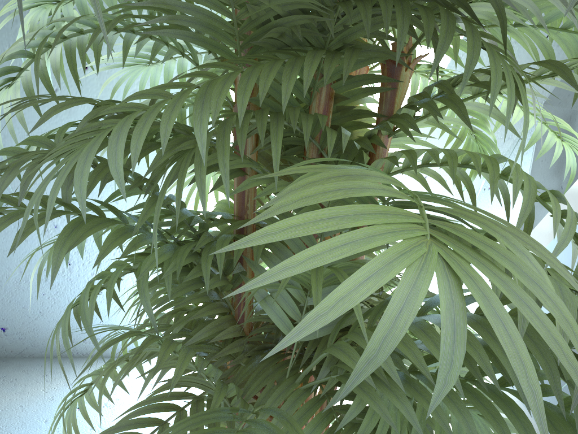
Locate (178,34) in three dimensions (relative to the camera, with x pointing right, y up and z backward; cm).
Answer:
(-11, 19, -52)

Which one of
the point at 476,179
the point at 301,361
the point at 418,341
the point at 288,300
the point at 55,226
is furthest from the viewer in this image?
the point at 476,179

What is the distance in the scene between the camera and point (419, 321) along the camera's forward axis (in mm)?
431

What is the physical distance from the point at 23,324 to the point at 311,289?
6.67 ft

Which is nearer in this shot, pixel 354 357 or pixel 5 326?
pixel 354 357

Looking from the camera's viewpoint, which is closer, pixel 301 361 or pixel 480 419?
pixel 480 419

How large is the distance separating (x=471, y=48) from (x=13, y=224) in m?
1.73

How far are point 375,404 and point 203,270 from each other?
0.21m

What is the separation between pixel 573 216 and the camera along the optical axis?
45cm

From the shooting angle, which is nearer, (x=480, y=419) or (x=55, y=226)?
(x=480, y=419)

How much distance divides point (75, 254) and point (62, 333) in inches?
59.8

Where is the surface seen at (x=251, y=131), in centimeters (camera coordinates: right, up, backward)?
(-5, 10, -60)

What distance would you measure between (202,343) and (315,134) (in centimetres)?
29

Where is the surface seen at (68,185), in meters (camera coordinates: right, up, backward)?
(-0.23, 0.03, -0.52)

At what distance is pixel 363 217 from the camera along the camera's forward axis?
225 millimetres

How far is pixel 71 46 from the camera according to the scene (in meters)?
0.63

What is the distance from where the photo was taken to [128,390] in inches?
83.9

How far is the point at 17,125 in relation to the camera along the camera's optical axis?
147 cm

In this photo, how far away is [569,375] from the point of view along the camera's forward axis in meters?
0.37

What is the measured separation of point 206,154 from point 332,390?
0.29 m

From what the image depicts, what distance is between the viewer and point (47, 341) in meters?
2.25

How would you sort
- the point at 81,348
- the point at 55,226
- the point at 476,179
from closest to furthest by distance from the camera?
1. the point at 55,226
2. the point at 476,179
3. the point at 81,348

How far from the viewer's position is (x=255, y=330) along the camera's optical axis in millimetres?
648
